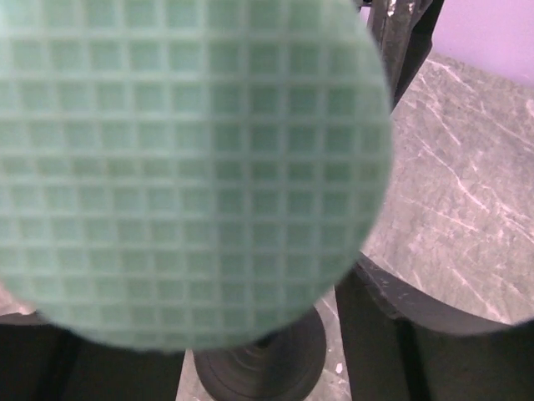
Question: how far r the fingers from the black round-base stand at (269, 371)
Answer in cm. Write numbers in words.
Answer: Seventeen centimetres.

